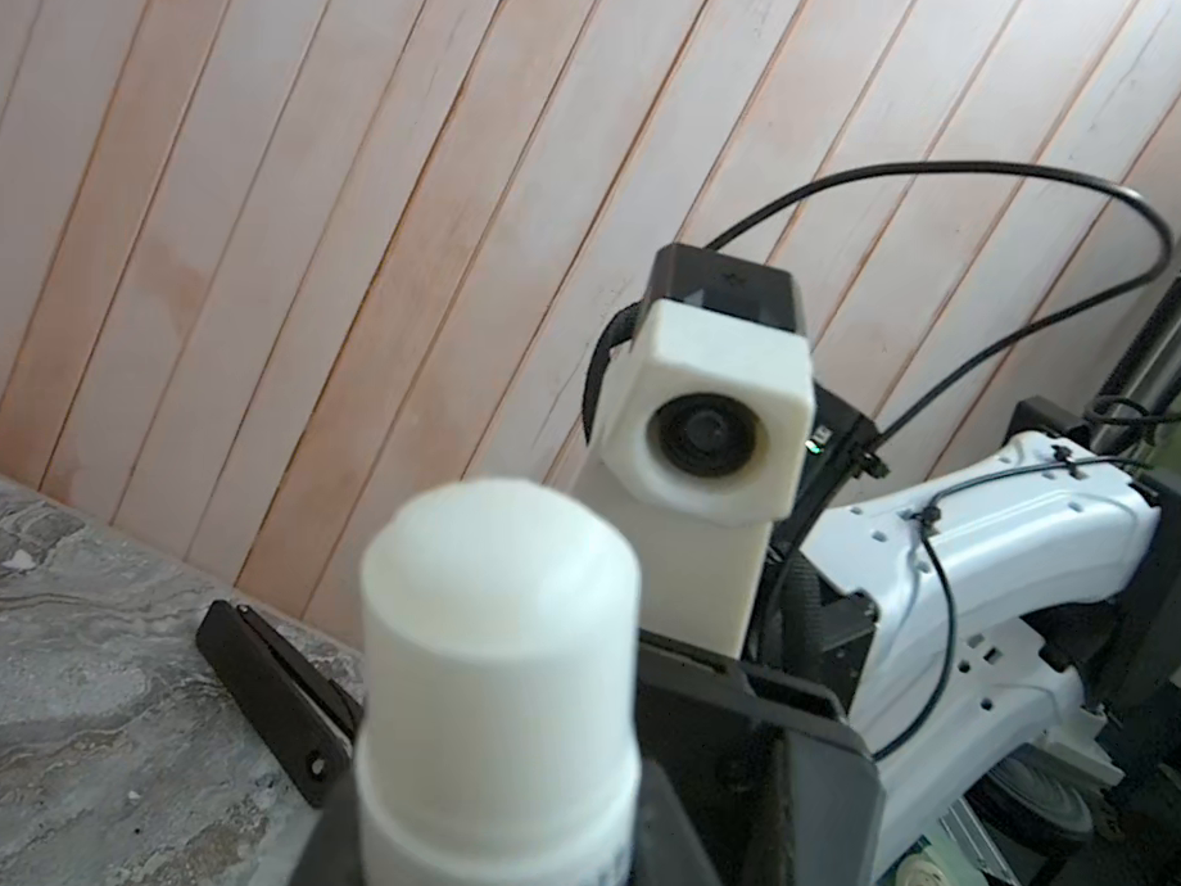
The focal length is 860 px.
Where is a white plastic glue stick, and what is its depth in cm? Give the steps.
Position in the image: (496, 742)
Edge pixels: (356, 773), (638, 773)
Size in pixels = 638 - 356 = 282 px
Actual size: about 2.4 cm
Depth = focal length * actual size / size in pixels = 860 * 2.4 / 282 = 7.3 cm
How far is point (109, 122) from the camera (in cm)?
68.7
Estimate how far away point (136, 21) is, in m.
0.669
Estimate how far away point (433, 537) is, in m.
0.073
